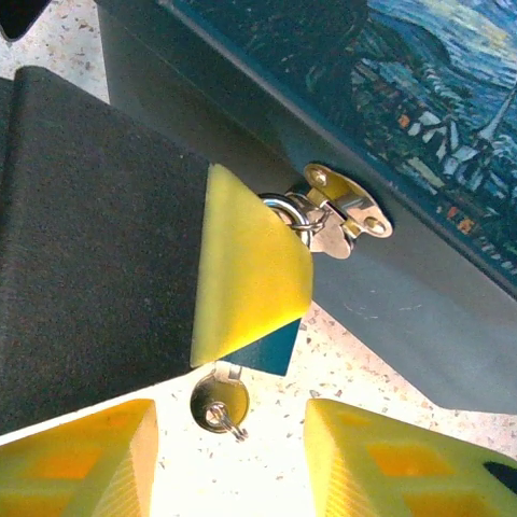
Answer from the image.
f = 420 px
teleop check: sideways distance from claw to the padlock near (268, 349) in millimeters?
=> right by 9 mm
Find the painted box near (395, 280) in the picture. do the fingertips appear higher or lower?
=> lower
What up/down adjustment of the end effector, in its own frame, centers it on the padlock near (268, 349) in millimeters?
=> up by 12 mm
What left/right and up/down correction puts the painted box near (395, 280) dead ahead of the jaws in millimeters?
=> right by 44 mm, up by 19 mm
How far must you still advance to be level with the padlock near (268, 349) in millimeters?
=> 10 mm
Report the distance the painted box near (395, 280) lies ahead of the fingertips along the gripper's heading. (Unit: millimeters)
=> 30 mm
